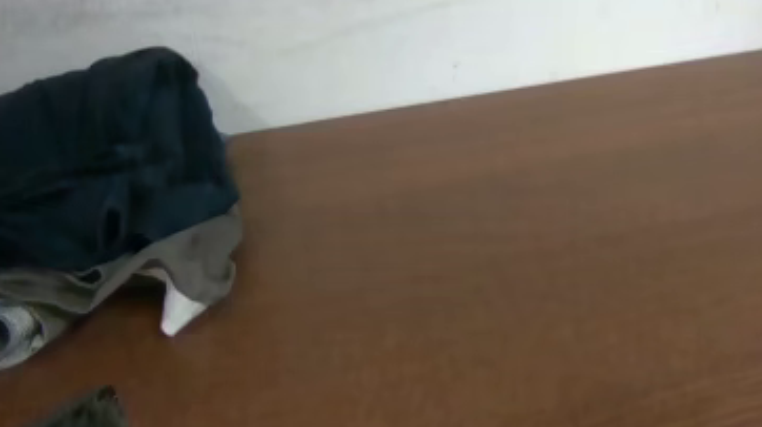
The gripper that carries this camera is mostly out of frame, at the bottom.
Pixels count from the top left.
Looking at this frame, should the TCP go left to align with the black garment at 51,175? Yes or no?
Answer: yes
Find the distance between the black garment at 51,175 and the camera. Reply in plain English.
Answer: I'd say 40 centimeters.
